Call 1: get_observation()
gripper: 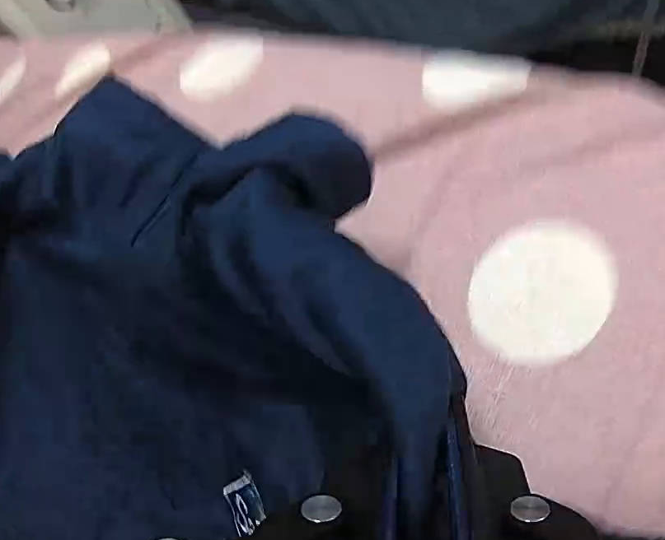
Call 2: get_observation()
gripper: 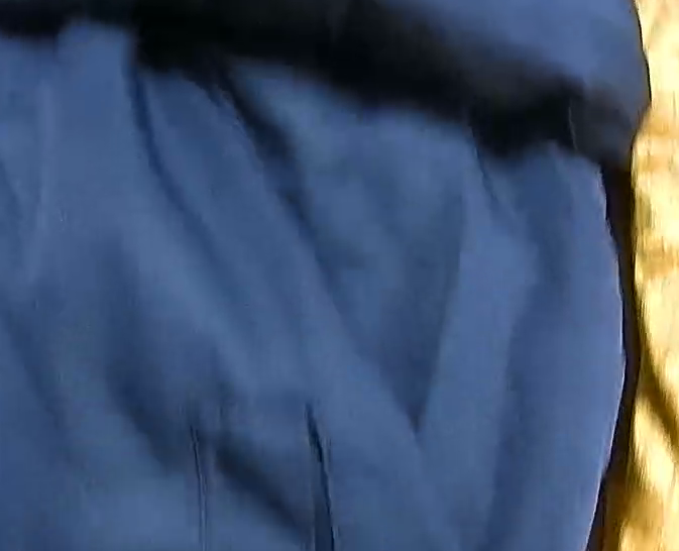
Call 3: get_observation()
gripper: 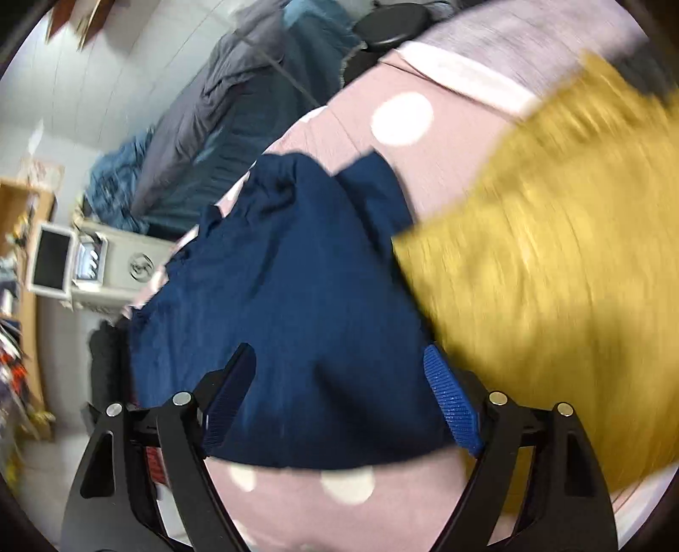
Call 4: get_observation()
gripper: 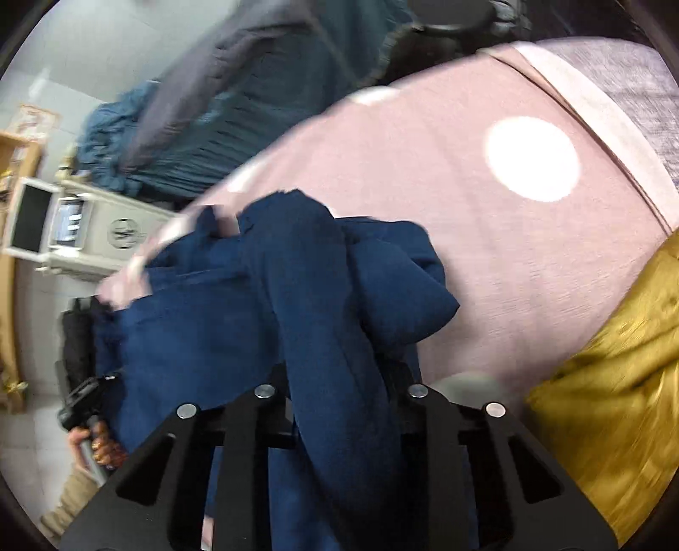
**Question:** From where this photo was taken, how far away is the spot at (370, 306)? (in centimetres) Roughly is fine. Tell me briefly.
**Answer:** 10 centimetres from the camera.

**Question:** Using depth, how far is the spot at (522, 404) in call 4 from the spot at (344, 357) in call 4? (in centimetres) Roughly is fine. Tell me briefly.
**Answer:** roughly 13 centimetres

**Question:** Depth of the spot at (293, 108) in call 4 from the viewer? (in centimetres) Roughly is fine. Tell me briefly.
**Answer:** It's 73 centimetres away.

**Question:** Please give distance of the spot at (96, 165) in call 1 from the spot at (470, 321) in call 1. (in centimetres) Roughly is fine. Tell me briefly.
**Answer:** Close to 21 centimetres.

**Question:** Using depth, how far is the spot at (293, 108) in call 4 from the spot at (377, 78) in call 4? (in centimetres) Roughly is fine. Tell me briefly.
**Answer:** Roughly 29 centimetres in a straight line.

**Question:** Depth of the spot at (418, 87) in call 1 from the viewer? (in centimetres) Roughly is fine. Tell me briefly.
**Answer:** Maybe 30 centimetres.

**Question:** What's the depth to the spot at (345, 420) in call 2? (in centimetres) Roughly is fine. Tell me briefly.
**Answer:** It's about 12 centimetres away.

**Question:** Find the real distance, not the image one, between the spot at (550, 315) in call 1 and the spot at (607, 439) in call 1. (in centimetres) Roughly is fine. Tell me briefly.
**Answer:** approx 6 centimetres

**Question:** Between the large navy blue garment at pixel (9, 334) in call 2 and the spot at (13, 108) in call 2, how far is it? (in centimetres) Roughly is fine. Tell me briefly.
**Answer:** My estimate is 6 centimetres.

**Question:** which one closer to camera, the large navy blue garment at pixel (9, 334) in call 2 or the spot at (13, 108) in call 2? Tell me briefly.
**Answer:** the large navy blue garment at pixel (9, 334) in call 2

